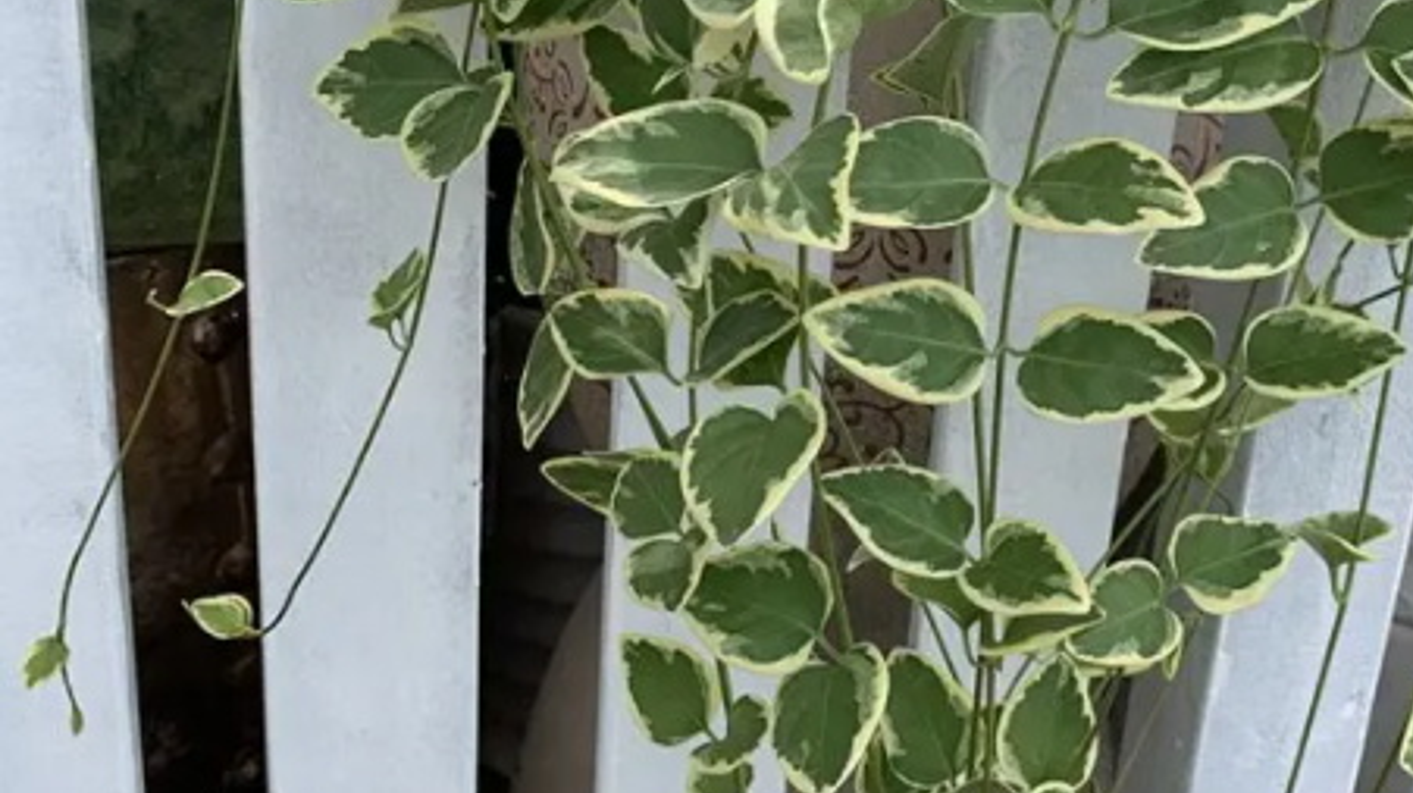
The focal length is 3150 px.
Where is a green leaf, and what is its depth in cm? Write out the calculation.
Pixel: (659, 155)
Endpoints: (556, 177), (762, 136)
Span in the image = √((762 - 556)² + (177 - 136)²) = 210 px
Real span ≈ 5.3 cm
Distance from the camera = focal length · real span / span in the image = 3150 · 5.3 / 210 = 79.5 cm
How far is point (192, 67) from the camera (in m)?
1.225
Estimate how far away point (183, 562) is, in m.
1.337
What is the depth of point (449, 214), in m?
1.012
